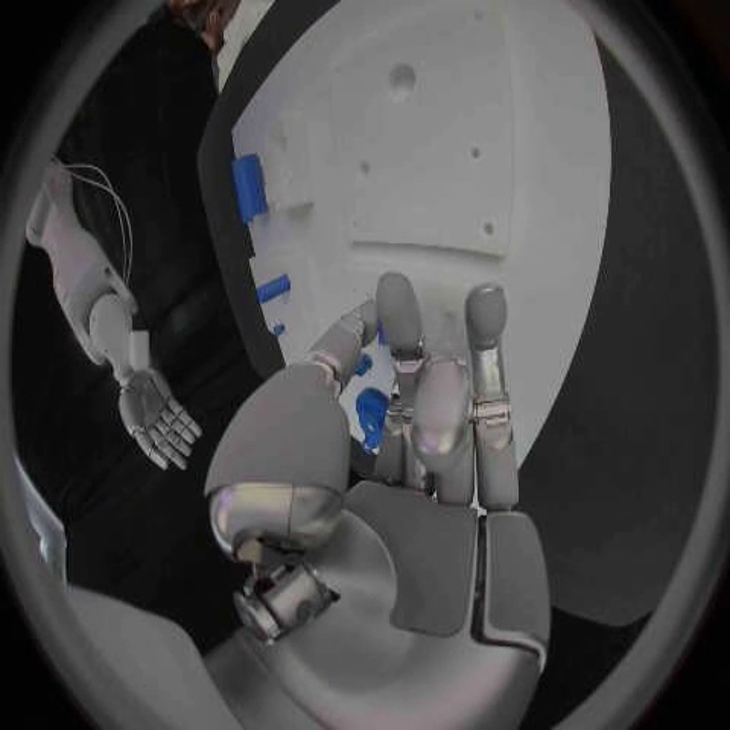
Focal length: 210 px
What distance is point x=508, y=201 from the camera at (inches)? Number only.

2.7

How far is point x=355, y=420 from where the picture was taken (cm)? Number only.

28.4

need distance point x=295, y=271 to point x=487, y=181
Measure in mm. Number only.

180

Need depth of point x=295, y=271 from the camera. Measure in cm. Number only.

19.8

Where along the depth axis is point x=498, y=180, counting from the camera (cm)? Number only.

6.6

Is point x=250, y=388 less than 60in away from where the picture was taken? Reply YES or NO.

YES

